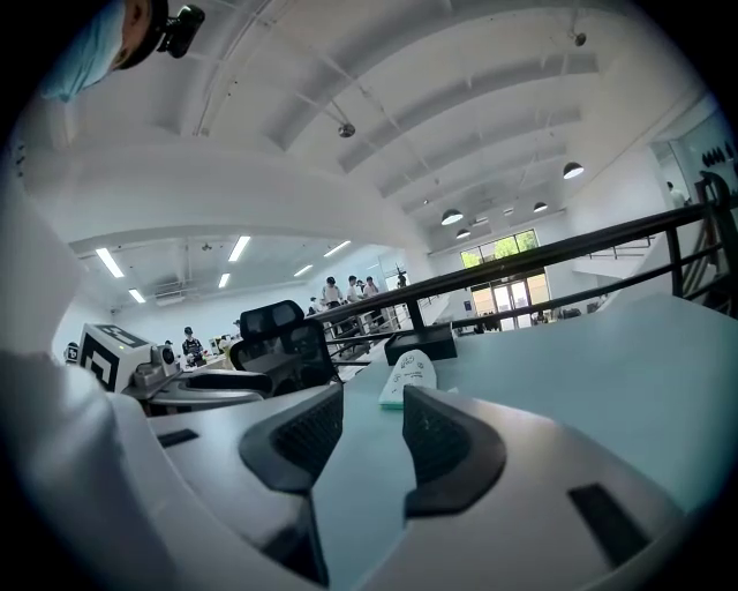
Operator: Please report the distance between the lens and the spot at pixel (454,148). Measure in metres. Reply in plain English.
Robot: Measured from the camera, the spot at pixel (454,148) is 3.03 m away.
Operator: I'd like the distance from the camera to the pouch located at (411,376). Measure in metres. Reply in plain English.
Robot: In camera coordinates, the pouch located at (411,376) has a depth of 0.42 m.
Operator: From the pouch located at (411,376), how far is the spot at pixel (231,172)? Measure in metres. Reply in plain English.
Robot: From the pouch located at (411,376) to the spot at pixel (231,172) it is 2.80 m.
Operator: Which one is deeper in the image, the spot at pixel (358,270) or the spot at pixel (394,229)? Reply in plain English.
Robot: From the camera's viewpoint, the farther of the spot at pixel (394,229) and the spot at pixel (358,270) is the spot at pixel (358,270).
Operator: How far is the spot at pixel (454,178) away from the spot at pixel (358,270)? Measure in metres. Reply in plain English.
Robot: The spot at pixel (454,178) and the spot at pixel (358,270) sit about 3.97 m from each other.
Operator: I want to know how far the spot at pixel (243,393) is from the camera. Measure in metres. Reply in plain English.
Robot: By my estimate, the spot at pixel (243,393) is 0.12 m from the camera.
